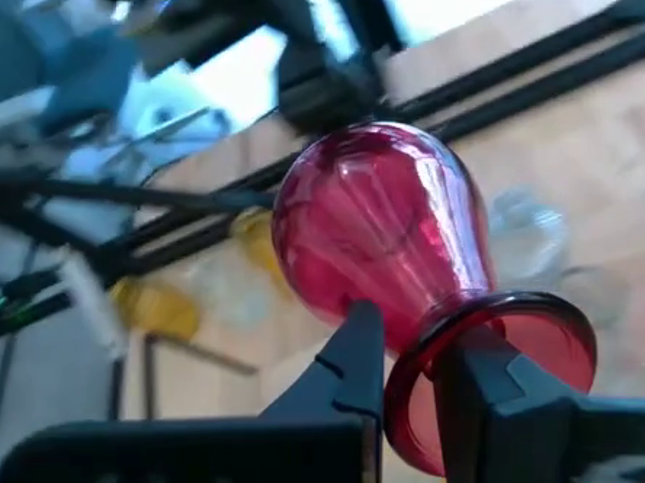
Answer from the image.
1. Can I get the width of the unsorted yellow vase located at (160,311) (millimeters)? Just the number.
57
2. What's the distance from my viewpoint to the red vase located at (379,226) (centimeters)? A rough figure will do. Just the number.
12
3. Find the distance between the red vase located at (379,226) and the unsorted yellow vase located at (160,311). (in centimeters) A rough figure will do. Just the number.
47
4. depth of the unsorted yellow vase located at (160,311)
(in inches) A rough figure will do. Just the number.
20
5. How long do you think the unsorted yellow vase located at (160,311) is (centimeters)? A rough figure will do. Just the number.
10
